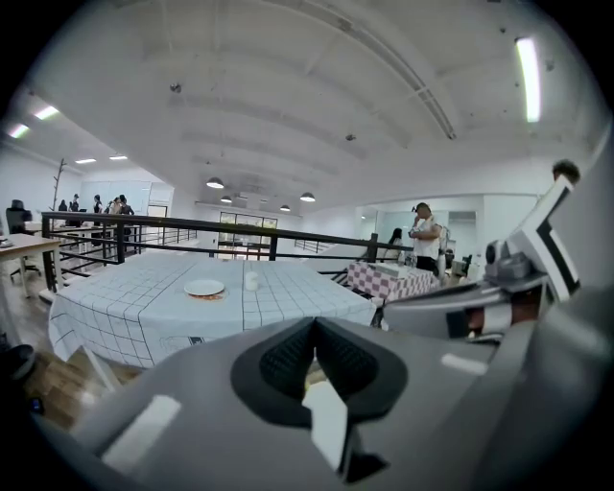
Ranking the spot at column 426, row 142 and the spot at column 210, row 296 by depth, the farther comes out as the spot at column 426, row 142.
The spot at column 319, row 201 appears at a camera distance of 5.6 m.
From where the picture was taken, the spot at column 248, row 115 is about 2.4 m away.
Measured from the camera, the spot at column 389, row 295 is 1.1 m away.
